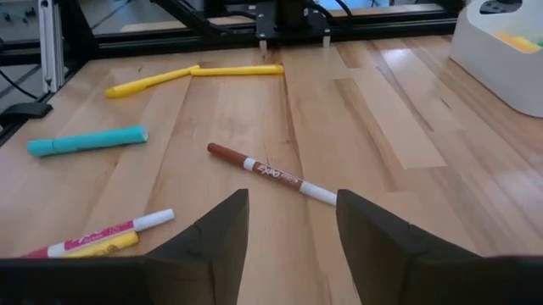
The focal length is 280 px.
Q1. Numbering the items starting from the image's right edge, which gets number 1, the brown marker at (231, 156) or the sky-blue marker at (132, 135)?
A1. the brown marker

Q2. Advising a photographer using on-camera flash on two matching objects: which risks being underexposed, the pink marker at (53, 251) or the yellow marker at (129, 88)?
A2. the yellow marker

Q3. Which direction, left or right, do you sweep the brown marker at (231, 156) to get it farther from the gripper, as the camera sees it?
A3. left

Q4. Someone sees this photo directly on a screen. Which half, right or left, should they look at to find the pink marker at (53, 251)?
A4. left

